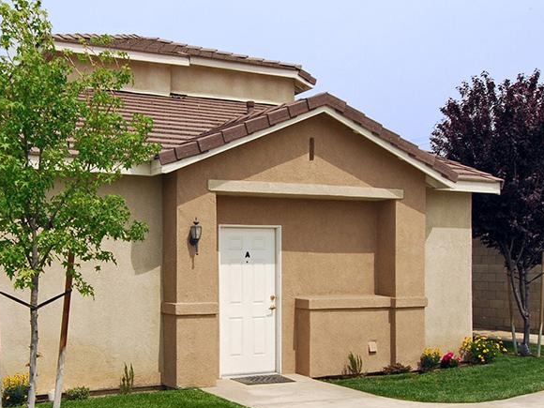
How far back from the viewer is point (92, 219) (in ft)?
20.1

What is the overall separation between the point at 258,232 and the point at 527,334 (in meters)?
6.21

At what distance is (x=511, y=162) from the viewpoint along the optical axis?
14253mm

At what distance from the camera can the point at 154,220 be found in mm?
10083

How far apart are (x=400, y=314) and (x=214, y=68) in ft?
24.8

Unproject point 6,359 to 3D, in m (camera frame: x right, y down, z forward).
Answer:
(-3.57, 2.08, 8.83)

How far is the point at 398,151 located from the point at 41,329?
6.32 metres

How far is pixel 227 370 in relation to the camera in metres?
10.6

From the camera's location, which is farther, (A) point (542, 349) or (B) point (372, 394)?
(A) point (542, 349)

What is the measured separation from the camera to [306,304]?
35.8ft

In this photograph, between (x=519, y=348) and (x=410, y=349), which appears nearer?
(x=410, y=349)

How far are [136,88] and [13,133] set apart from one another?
942 cm

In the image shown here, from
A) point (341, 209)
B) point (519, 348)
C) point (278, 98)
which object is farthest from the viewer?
point (278, 98)

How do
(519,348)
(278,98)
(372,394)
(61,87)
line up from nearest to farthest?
(61,87)
(372,394)
(519,348)
(278,98)

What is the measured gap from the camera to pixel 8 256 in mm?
5632

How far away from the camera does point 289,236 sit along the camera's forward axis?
36.8 feet

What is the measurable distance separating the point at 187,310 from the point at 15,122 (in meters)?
4.47

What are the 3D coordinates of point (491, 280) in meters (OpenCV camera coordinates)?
(5.38, 1.94, 17.85)

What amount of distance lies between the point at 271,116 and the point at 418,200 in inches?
127

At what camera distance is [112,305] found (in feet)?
31.5

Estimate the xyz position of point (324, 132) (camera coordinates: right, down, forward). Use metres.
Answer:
(0.81, -1.12, 11.27)

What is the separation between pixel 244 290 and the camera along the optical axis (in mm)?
10801

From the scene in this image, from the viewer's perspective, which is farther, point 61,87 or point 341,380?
point 341,380
